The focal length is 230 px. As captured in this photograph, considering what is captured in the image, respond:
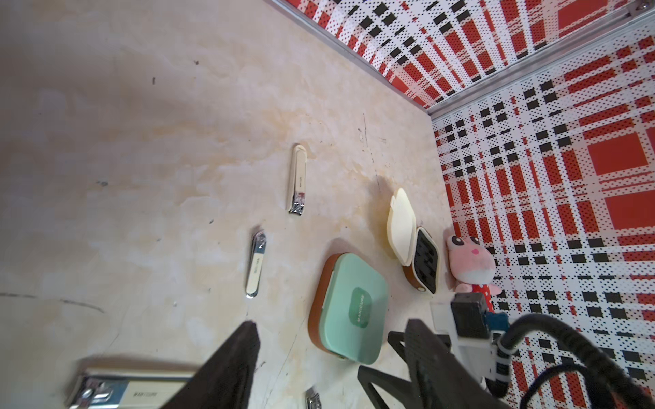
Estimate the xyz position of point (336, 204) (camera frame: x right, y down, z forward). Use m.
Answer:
(0.011, 0.003, 0.332)

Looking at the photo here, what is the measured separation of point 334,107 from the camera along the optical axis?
1.239 feet

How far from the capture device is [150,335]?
0.166 metres

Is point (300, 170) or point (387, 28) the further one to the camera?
point (387, 28)

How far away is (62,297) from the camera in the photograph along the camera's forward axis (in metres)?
0.142

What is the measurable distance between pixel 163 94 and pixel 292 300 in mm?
224

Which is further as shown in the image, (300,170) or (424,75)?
(424,75)

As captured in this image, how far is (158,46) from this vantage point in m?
0.210

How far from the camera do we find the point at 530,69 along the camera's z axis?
0.585 metres

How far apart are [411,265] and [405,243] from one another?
0.038 m

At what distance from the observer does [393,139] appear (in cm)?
50.1

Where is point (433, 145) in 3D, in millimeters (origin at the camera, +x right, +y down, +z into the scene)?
(300, -154, 664)

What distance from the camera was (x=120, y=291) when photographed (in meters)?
0.159

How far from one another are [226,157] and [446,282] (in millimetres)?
532

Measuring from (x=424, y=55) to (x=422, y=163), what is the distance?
0.239 m

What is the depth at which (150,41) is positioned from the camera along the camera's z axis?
0.207 m

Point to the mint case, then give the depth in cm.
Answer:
[349,307], 27.9 cm

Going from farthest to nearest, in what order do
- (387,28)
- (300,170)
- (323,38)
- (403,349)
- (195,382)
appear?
(387,28), (323,38), (403,349), (300,170), (195,382)
